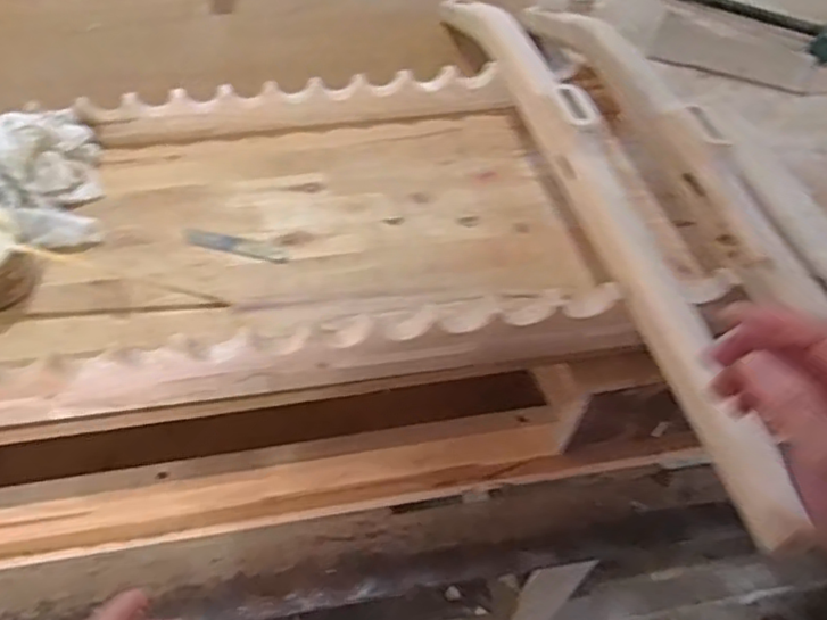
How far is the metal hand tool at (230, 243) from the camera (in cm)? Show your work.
Edges: (184, 234), (288, 256)
Real size parallel to the image plane ≈ 10.1 cm
Size in pixels = √((288 - 184)² + (256 - 234)²) = 106 px
Focal length ≈ 710 px
Depth = focal length · real size / size in pixels = 710 · 10.1 / 106 = 67.7 cm
